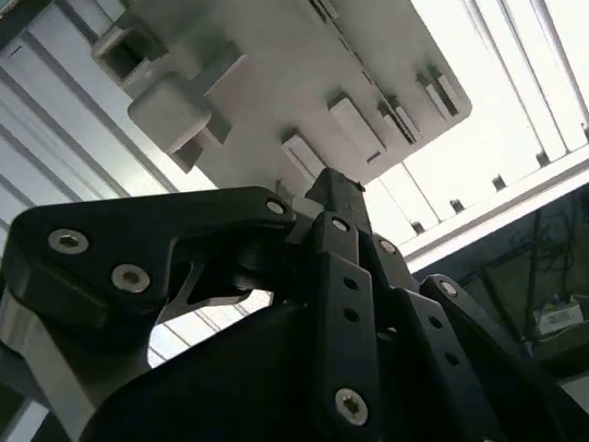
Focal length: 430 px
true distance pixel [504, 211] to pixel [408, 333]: 33.5 cm
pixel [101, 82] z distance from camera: 33.8 cm
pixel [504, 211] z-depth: 38.3 cm
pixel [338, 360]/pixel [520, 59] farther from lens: pixel [520, 59]
